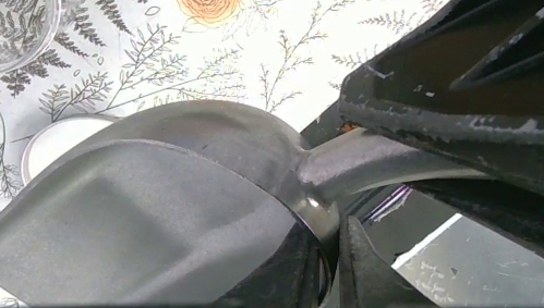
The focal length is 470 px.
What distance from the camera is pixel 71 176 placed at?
152 mm

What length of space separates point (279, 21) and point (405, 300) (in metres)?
0.268

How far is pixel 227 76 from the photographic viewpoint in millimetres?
329

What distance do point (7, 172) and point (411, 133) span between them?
12.84 inches

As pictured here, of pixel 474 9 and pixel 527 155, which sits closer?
pixel 527 155

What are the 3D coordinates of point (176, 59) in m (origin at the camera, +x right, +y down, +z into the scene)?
(-0.061, -0.062, 0.320)

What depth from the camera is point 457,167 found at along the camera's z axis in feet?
0.299

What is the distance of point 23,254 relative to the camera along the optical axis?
6.64 inches

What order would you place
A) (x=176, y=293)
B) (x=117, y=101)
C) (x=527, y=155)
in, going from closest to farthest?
(x=527, y=155)
(x=176, y=293)
(x=117, y=101)

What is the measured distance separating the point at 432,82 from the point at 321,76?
0.256 meters

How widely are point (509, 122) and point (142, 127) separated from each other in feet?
0.326

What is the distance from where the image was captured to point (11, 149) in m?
0.334

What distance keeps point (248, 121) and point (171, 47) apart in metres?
0.204

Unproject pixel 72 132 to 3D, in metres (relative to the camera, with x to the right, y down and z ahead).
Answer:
(-0.129, -0.014, 0.328)

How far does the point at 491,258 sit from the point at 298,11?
1.000ft

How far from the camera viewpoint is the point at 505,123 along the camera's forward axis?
63mm

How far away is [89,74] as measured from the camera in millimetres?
318

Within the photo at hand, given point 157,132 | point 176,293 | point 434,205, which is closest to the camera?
point 157,132

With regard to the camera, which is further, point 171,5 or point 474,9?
point 171,5

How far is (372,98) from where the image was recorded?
0.095 m

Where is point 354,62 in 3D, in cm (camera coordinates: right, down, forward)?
(6.1, -6.6, 33.5)

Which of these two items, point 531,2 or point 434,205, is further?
point 434,205

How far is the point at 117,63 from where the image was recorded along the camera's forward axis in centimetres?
31.7
